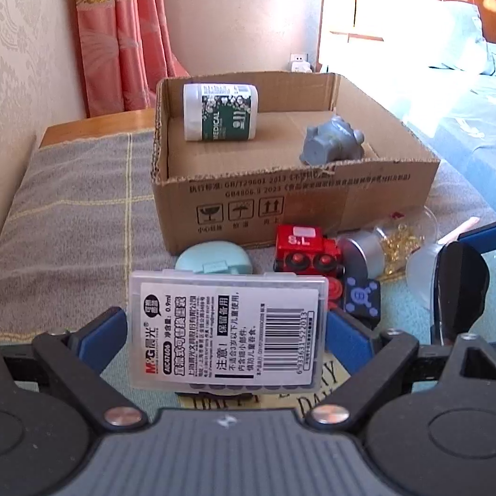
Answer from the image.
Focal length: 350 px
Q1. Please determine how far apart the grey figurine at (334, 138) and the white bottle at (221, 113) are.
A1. 127mm.

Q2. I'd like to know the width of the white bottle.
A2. 83mm.

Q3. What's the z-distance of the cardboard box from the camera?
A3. 279mm.

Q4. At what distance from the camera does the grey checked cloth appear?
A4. 350mm.

